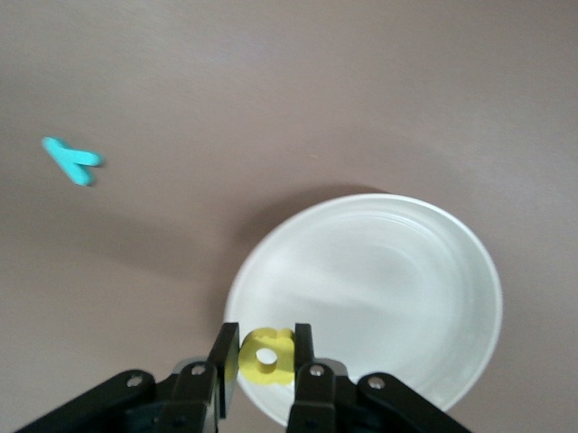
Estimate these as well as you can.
The vector from the beige plate at x=387, y=270 to the spot at pixel x=396, y=360 has a length of 7.9 centimetres.
From the viewpoint of this photo, the beige plate at x=387, y=270 is 26.0 centimetres away.
The scene depth at the spot at pixel x=333, y=96 is 23.5 centimetres.
Between the spot at pixel x=302, y=146 and the spot at pixel x=452, y=359, the distance is 20.2 centimetres.
The depth of the spot at pixel x=289, y=174 is 24.5 centimetres.
